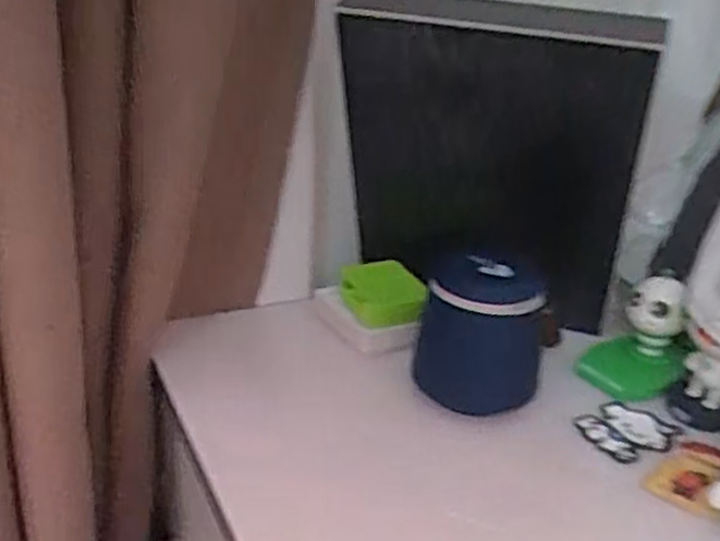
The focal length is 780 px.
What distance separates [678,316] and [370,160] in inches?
13.16

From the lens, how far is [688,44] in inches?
19.15

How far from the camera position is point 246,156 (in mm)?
599

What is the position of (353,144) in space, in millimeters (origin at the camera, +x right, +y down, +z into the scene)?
(-7, -128, 791)

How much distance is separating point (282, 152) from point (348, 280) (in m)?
0.120

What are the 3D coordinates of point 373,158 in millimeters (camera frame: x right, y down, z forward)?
(13, -110, 764)

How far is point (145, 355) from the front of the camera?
0.599 metres

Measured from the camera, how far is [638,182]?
58.2cm

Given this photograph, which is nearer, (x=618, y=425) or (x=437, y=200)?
(x=618, y=425)

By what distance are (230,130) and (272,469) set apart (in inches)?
9.45

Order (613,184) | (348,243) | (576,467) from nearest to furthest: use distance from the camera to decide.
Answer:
(576,467) < (613,184) < (348,243)

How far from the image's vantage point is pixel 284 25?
0.364 metres

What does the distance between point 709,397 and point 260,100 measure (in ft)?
1.236

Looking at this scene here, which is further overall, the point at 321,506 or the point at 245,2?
the point at 321,506

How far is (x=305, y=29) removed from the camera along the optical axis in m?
0.366

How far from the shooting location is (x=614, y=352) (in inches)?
23.76

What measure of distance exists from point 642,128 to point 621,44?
0.201 feet

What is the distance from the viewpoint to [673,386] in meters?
0.586

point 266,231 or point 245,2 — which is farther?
point 266,231

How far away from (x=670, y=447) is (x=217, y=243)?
435mm

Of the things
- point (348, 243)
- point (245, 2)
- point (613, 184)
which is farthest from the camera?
point (348, 243)

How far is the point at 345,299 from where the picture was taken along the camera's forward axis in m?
0.630

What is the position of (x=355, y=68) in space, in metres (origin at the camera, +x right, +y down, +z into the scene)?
(-0.003, -0.164, 0.630)
